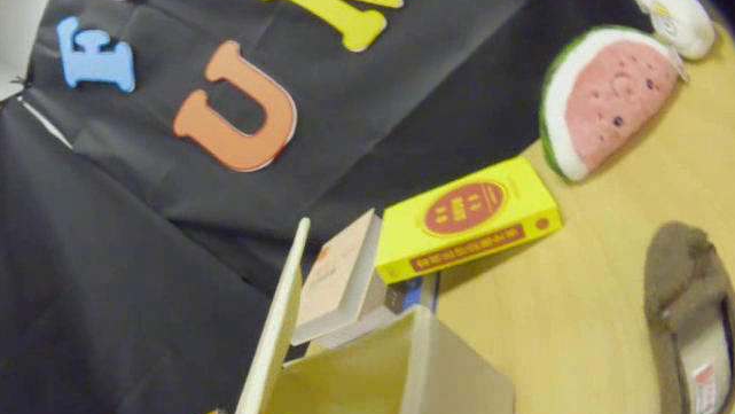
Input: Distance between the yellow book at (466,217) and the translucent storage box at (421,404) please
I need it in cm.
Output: Just about 39.2 cm.
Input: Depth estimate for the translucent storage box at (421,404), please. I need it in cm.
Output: I'd estimate 19.6 cm.
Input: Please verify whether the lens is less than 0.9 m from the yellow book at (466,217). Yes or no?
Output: Yes.
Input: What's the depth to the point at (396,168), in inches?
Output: The point at (396,168) sits about 34.1 in away.
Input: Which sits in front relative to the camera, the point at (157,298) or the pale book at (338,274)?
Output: Looks like the pale book at (338,274).
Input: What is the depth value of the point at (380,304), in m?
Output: The camera is 0.536 m from the point at (380,304).
